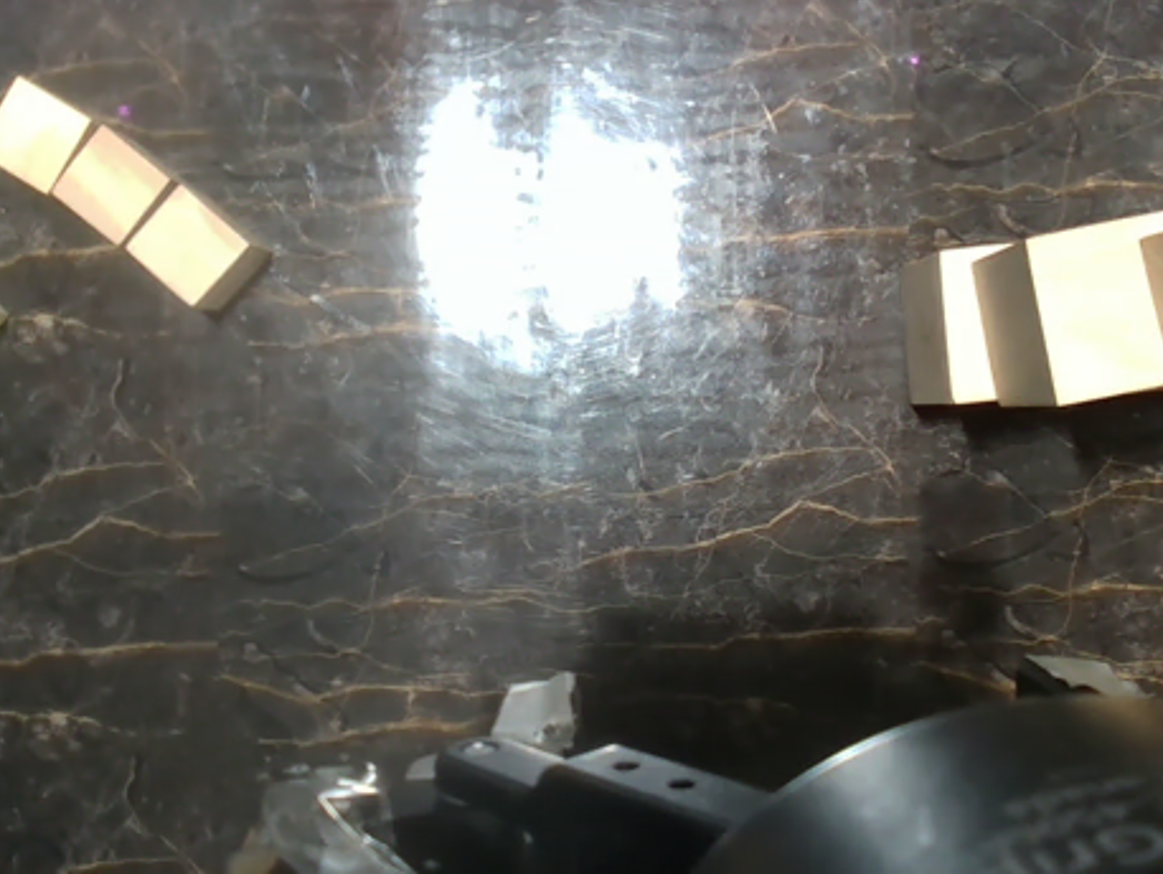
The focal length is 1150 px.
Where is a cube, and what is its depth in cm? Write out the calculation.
Position in the image: (1067, 306)
Endpoints: (1084, 227), (1114, 395)
Apparent span = sqrt((1114 - 1084)^2 + (395 - 227)^2) = 171 px
Real span: about 4.8 cm
Depth = focal length * real span / apparent span = 1150 * 4.8 / 171 = 32.3 cm
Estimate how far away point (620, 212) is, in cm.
42.2
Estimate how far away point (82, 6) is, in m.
0.421
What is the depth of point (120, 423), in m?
0.425
